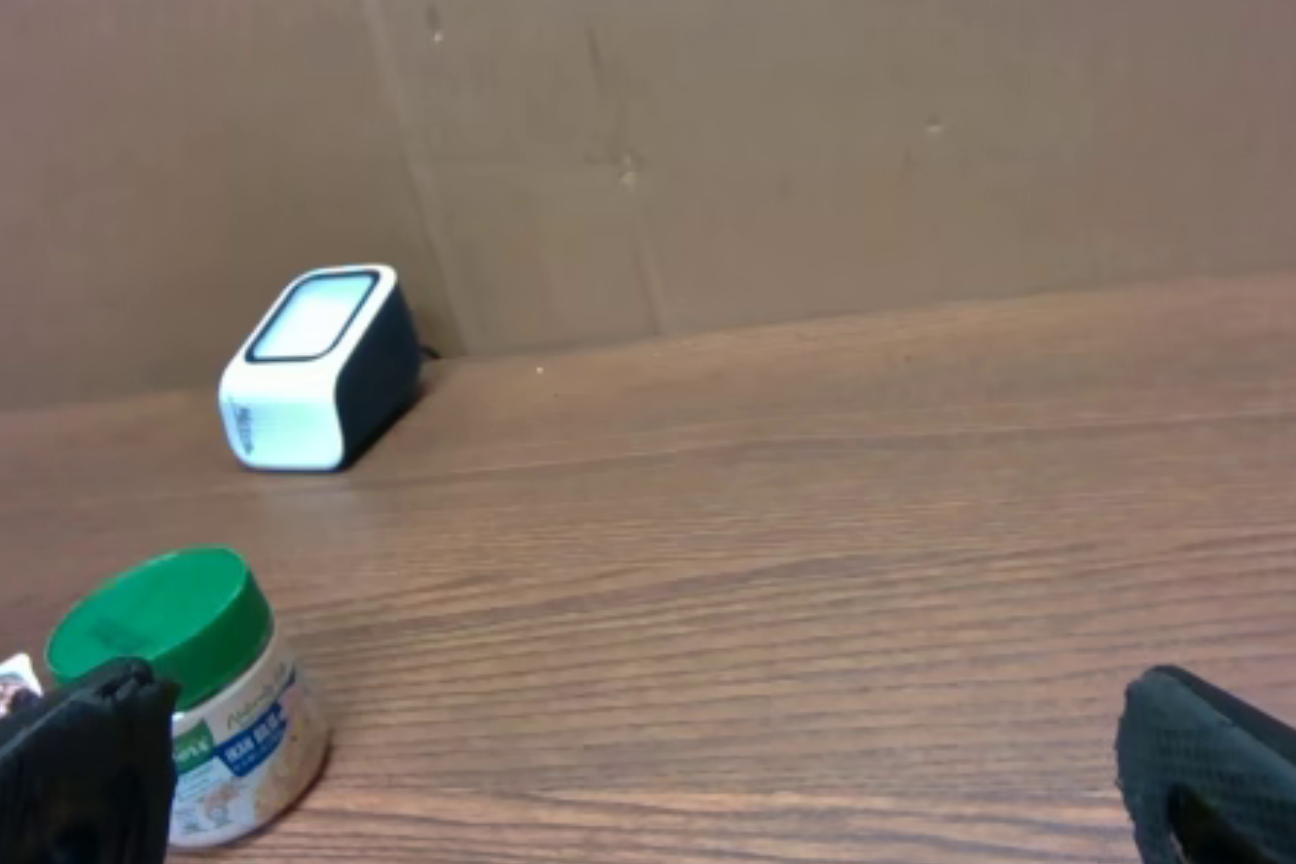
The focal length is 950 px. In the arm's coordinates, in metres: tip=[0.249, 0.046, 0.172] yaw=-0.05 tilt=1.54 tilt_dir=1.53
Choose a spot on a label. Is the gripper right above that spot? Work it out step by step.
Label: at (246, 737)
Spot straight below the gripper: below the picture
Gap right in the picture: about -0.177 m
Gap up in the picture: about 0.158 m
Picture right, in the arm's axes = (cos(yaw), sin(yaw)) = (cos(-0.05), sin(-0.05)) = (0.999, -0.050)
Picture up, in the arm's axes = (-sin(yaw), cos(yaw)) = (0.050, 0.999)
Move = gap right * picture right + gap up * picture up = -0.177 * (0.999, -0.050) + 0.158 * (0.050, 0.999) = (-0.169, 0.167) m
Goal = tip + move = (0.249, 0.046) + (-0.169, 0.167) = (0.080, 0.213) m
Length of the move = sqrt((-0.169)^2 + 0.167^2) = 0.238 m
Lined up (within 0.02 m)? 0.238 >= 0.02, so no
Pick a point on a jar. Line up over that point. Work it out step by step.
Jar: at (182, 614)
Spot straight below the gripper: below the picture
Gap right in the picture: about -0.188 m
Gap up in the picture: about 0.173 m
Picture right, in the arm's axes = (cos(yaw), sin(yaw)) = (cos(-0.05), sin(-0.05)) = (0.999, -0.050)
Picture up, in the arm's axes = (-sin(yaw), cos(yaw)) = (0.050, 0.999)
Move = gap right * picture right + gap up * picture up = -0.188 * (0.999, -0.050) + 0.173 * (0.050, 0.999) = (-0.179, 0.182) m
Goal = tip + move = (0.249, 0.046) + (-0.179, 0.182) = (0.070, 0.228) m
Length of the move = sqrt((-0.179)^2 + 0.182^2) = 0.255 m
Lined up already (within 0.02 m)? 0.255 >= 0.02, so no
